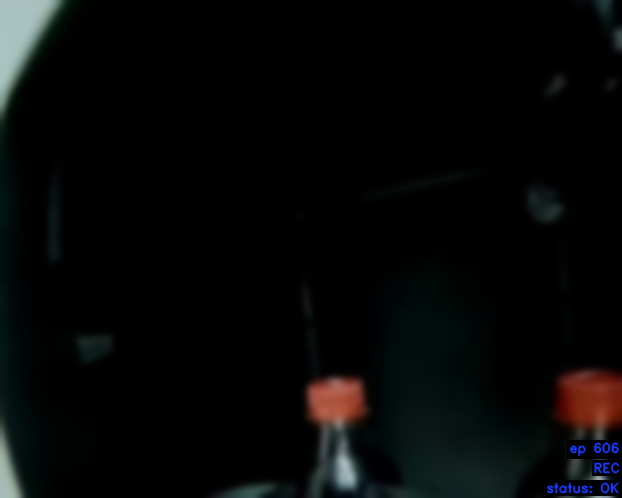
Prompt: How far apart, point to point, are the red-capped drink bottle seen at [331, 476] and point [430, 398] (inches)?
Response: 8.2

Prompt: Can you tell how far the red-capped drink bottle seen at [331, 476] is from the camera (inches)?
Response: 4.9

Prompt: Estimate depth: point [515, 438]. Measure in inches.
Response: 9.3

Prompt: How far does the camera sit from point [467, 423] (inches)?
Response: 10.4

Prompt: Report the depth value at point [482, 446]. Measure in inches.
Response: 9.9

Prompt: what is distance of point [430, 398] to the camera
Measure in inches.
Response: 11.4

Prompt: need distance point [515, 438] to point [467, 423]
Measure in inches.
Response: 2.0

